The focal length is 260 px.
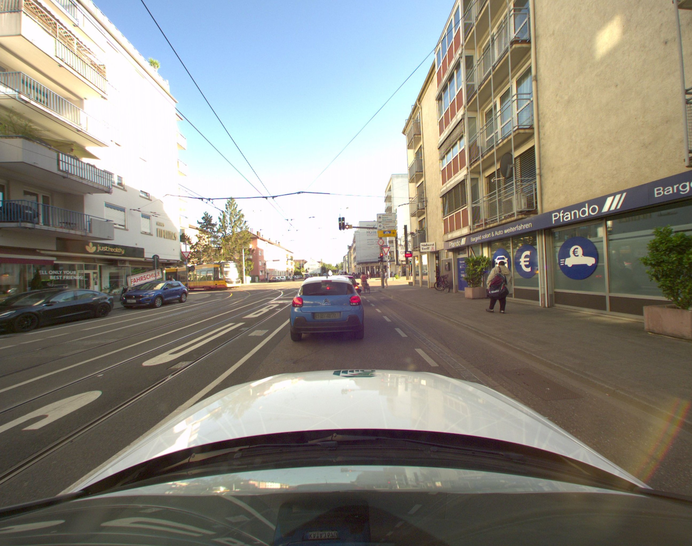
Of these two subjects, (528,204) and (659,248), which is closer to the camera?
(659,248)

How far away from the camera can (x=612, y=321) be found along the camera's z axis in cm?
585

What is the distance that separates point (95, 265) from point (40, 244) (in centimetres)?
587

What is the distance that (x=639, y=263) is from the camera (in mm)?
4727

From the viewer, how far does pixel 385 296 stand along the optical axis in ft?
55.0

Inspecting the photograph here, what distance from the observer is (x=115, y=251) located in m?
17.2

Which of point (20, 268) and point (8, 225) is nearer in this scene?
point (8, 225)

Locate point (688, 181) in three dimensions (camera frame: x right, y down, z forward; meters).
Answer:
(5.83, -1.53, 4.48)

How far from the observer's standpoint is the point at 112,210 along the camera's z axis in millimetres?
17260

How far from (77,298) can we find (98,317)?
4.69 feet

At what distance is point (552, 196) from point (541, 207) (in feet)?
1.50

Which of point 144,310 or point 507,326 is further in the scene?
point 144,310

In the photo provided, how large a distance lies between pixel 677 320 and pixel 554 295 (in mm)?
3739

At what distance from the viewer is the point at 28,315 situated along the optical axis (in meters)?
9.19

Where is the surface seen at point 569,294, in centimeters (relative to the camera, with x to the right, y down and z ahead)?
(635, 66, 751)

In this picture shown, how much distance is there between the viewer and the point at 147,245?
2016 cm

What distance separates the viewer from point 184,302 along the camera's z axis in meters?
18.0

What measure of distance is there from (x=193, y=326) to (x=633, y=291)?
11788mm

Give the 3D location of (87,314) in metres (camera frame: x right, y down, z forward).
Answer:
(-11.58, 1.89, 11.39)

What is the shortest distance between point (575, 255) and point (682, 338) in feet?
11.2

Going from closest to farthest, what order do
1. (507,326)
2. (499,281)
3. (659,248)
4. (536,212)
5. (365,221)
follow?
1. (659,248)
2. (507,326)
3. (499,281)
4. (536,212)
5. (365,221)

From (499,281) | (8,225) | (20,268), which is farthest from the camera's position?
(20,268)

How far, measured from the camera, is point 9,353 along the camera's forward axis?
5.80m
